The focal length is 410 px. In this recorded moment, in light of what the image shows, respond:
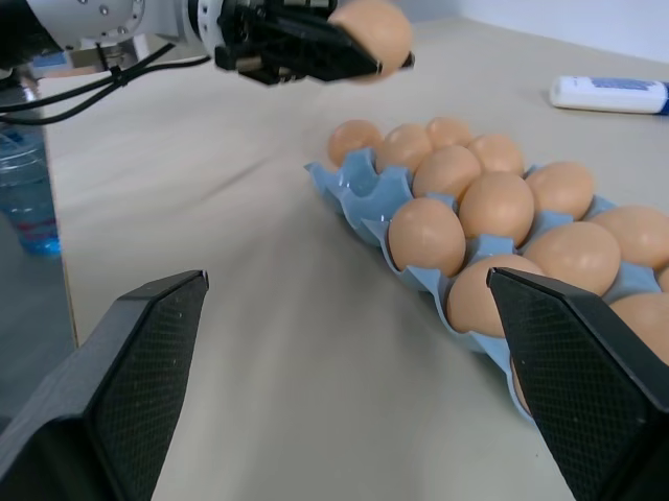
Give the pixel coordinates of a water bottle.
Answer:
[26, 197]

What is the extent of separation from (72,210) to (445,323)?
31.0 cm

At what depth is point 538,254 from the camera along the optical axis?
8.68 inches

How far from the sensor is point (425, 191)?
0.282 meters

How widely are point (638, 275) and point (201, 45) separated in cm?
30.0

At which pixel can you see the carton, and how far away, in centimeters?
(362, 183), 32.0 centimeters

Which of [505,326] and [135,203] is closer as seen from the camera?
[505,326]

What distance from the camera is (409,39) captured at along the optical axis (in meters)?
0.227

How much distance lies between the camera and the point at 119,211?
33.7 cm

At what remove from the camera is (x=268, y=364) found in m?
0.216

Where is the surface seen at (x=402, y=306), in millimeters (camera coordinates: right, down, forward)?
(44, 34, 248)

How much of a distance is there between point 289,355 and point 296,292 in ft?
0.152

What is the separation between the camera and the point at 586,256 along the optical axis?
0.207 metres

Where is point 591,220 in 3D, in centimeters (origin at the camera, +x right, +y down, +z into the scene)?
(15.6, -1.7, 24.3)

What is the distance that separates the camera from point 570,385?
0.230 ft

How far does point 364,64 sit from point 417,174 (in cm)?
10.1

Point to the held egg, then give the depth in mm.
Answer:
[372,32], 213 mm

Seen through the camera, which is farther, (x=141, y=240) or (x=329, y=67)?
(x=141, y=240)

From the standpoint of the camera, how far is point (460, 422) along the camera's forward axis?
188 millimetres

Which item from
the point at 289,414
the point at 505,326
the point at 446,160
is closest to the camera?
the point at 505,326
